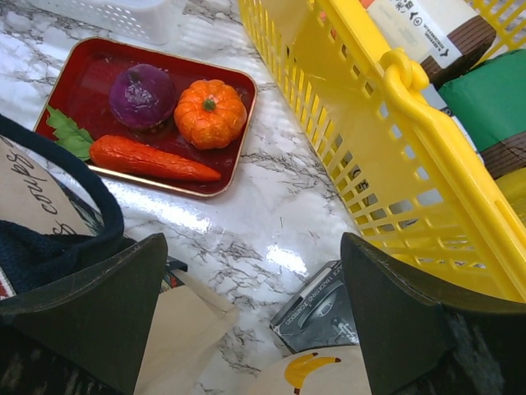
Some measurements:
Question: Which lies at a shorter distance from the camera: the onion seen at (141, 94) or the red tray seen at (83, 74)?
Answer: Going with the onion.

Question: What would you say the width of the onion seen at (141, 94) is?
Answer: Somewhere near 0.076 m.

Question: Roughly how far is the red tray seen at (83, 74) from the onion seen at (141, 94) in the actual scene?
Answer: Approximately 0.128 m.

